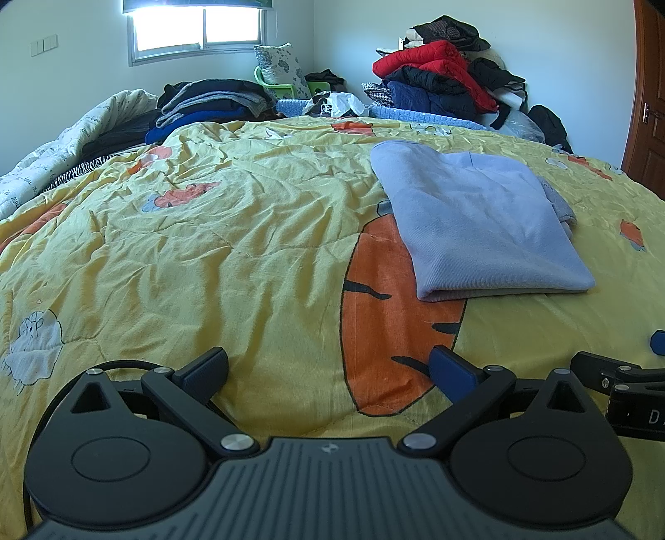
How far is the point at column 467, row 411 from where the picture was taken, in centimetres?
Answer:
6.6 centimetres
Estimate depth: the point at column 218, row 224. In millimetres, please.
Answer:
247 millimetres
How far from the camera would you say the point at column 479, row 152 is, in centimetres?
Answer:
47.2 centimetres
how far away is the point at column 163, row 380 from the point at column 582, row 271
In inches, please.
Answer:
10.1 inches
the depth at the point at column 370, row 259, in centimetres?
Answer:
20.5 centimetres
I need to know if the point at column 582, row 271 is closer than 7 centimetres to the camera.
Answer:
no
